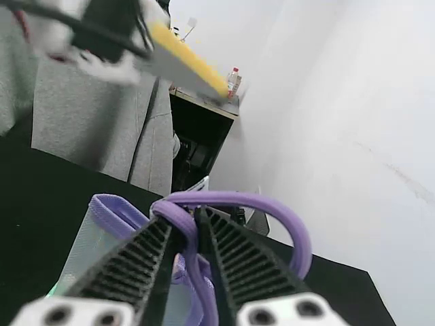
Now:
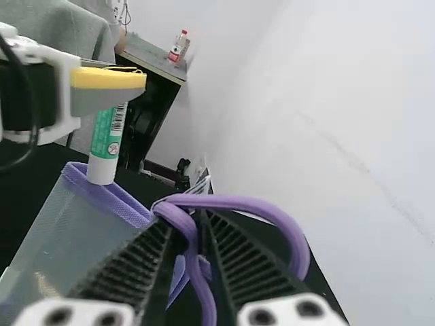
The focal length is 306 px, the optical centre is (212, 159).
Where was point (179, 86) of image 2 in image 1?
[232, 121]
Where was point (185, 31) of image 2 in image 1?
[237, 69]
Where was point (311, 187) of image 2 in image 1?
[373, 220]
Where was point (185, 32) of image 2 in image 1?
[237, 70]
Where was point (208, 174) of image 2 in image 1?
hidden
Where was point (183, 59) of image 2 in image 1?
[235, 95]
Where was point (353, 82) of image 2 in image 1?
[412, 106]
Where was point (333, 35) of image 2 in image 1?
[387, 60]
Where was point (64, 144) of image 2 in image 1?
[124, 179]
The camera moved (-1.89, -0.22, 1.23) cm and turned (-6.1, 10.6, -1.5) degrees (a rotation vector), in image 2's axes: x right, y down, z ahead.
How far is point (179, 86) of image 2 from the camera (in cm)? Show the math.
Same point in image 1: (232, 121)
Lens distortion: small
Without the rotation = (232, 121) rotated by (6.1, -10.6, 1.5) degrees = (176, 87)
Shift in x = 176 - 179 = -3 px, too small to triangulate
Estimated depth ≈ 180.9 cm
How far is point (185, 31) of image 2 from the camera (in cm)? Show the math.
Same point in image 1: (237, 69)
Lens distortion: small
Without the rotation = (237, 69) rotated by (6.1, -10.6, 1.5) degrees = (183, 32)
Shift in x = 183 - 185 = -2 px, too small to triangulate
Estimated depth ≈ 168.7 cm
